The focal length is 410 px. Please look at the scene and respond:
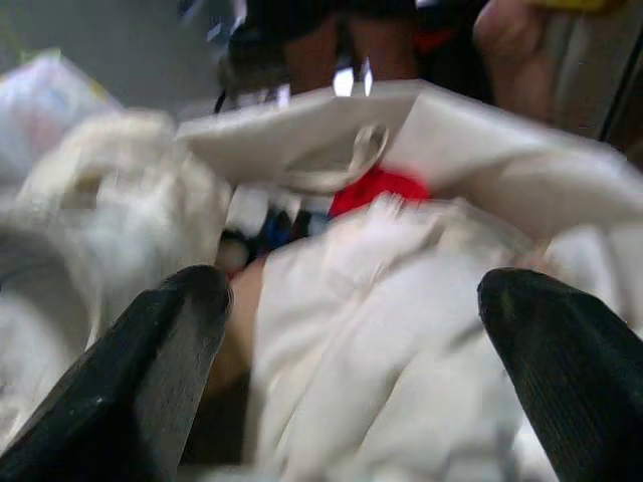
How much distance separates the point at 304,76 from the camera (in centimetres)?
95.1

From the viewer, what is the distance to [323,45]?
89.5 cm

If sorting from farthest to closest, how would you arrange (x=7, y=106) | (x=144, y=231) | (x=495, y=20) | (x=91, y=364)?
(x=495, y=20)
(x=7, y=106)
(x=144, y=231)
(x=91, y=364)

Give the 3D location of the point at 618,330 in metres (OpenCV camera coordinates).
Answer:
(0.047, 0.015, 0.067)

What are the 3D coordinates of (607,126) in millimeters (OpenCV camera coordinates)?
(578, -238, 854)

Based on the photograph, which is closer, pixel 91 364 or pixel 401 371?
pixel 91 364

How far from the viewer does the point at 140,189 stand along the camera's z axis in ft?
0.666

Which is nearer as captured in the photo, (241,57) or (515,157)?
(515,157)

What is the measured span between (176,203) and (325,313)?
0.100 metres

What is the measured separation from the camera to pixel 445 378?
0.172 metres

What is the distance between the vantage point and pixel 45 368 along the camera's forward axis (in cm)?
16.6

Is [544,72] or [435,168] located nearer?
[435,168]

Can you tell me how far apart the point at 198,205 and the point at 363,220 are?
0.124 m

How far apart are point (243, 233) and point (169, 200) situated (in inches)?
6.87

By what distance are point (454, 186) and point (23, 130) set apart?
1.347ft

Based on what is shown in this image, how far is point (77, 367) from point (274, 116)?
0.347 meters

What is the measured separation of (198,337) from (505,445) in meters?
0.141

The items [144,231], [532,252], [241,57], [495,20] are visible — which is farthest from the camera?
[241,57]

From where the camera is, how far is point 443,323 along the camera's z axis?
20.0 cm

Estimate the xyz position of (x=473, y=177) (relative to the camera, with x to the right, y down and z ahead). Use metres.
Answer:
(0.131, -0.057, 0.374)

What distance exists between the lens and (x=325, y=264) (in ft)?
0.872

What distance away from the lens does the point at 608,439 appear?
62mm

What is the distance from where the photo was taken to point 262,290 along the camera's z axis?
0.260m
